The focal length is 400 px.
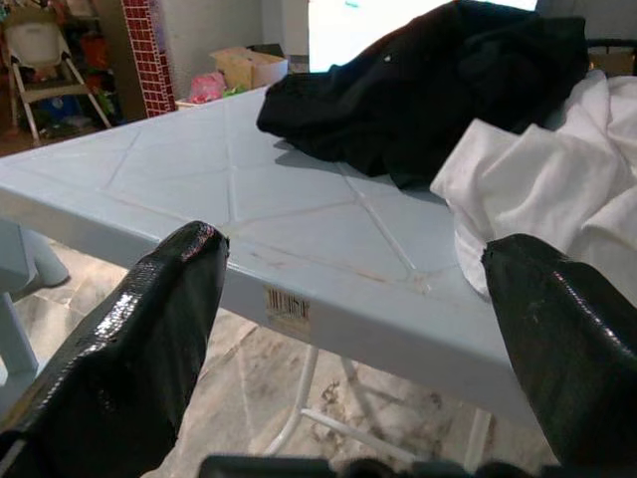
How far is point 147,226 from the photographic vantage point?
30.5 cm

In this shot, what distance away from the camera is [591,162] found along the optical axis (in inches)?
9.18

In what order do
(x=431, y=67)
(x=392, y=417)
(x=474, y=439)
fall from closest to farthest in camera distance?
(x=431, y=67)
(x=474, y=439)
(x=392, y=417)

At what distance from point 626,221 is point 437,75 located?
7.33 inches

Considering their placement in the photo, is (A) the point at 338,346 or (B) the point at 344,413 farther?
(B) the point at 344,413

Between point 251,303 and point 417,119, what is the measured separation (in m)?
0.208

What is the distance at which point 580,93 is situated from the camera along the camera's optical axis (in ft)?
1.049

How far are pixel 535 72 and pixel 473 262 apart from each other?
167 mm

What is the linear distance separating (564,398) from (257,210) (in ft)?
0.897

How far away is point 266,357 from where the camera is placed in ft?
3.878

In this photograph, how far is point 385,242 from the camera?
28.5 centimetres

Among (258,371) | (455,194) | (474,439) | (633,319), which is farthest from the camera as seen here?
(258,371)

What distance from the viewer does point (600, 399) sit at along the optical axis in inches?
2.45

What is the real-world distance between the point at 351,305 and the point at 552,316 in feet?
0.534

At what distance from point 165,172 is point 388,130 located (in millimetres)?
219

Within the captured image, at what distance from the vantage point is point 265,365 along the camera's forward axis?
115.4cm

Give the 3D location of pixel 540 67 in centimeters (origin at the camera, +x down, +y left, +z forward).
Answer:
(-13.2, -17.7, 31.5)

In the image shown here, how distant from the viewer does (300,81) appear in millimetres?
466

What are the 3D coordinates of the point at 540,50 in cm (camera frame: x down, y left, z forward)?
(-14.5, -17.6, 31.3)

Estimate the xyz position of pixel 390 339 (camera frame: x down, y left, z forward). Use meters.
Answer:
(0.059, -0.042, 0.229)

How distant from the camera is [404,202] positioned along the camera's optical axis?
1.096ft

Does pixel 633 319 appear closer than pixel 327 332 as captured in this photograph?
Yes

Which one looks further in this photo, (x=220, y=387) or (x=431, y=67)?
(x=220, y=387)
